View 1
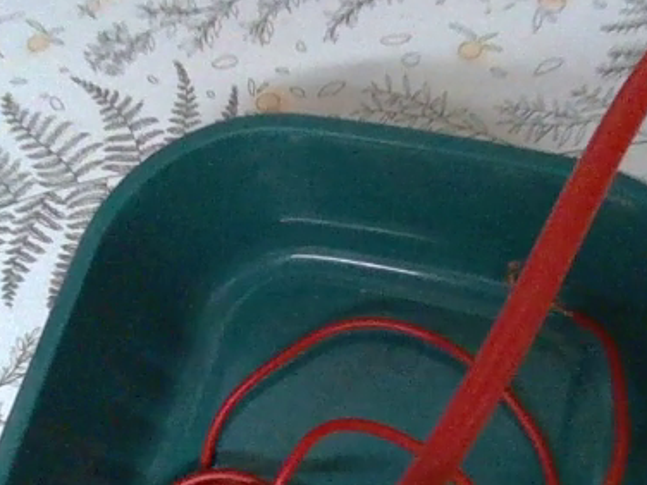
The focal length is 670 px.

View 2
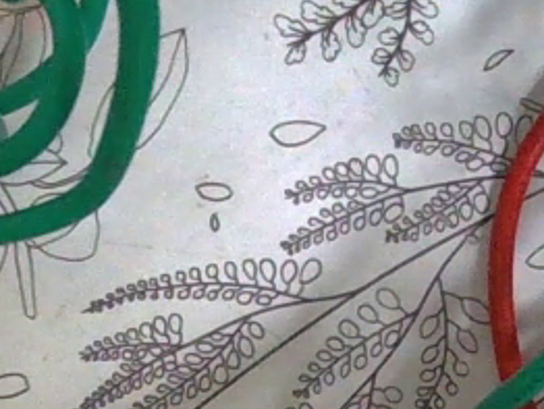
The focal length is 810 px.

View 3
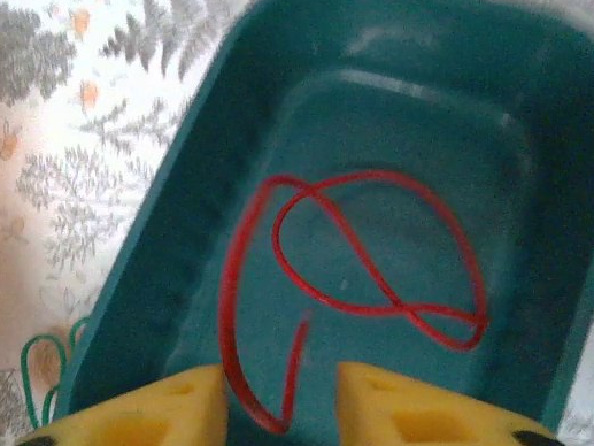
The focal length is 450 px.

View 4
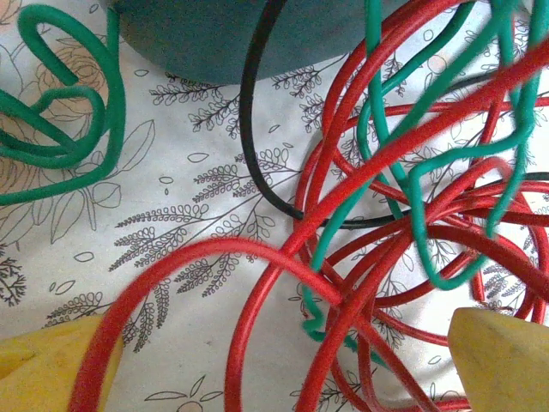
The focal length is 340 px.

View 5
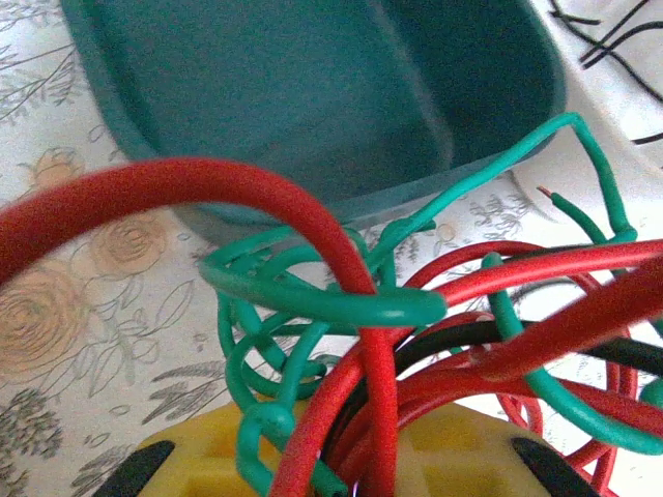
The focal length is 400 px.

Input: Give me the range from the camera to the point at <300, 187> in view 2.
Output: It's roughly 10.5 centimetres from the lens.
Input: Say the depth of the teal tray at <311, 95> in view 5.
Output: It's 19.4 centimetres away.
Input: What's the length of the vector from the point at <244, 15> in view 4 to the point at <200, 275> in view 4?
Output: ~7.5 centimetres
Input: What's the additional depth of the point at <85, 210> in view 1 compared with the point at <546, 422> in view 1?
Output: The point at <85, 210> in view 1 is farther by 5.4 centimetres.
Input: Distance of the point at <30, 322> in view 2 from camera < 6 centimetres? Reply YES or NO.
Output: NO
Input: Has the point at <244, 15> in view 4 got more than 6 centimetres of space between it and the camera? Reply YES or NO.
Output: YES
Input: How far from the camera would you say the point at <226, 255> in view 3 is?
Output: Looks like 23.3 centimetres.
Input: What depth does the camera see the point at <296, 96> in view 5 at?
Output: 19.2 centimetres, roughly.
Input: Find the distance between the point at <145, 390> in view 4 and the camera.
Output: 9.9 centimetres from the camera.
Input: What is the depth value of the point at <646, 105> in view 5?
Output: About 27.1 centimetres from the camera.
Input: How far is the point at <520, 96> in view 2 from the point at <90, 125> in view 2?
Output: About 5.7 centimetres, straight-line.
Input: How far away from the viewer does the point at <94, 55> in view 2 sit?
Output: Roughly 10.7 centimetres from the viewpoint.
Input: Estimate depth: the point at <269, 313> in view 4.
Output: Around 10.9 centimetres.
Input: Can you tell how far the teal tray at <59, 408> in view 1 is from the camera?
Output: It's 16.7 centimetres away.
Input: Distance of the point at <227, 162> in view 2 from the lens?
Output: Around 10.6 centimetres.
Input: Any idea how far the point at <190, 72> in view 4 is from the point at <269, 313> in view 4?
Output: I'd say 8.2 centimetres.
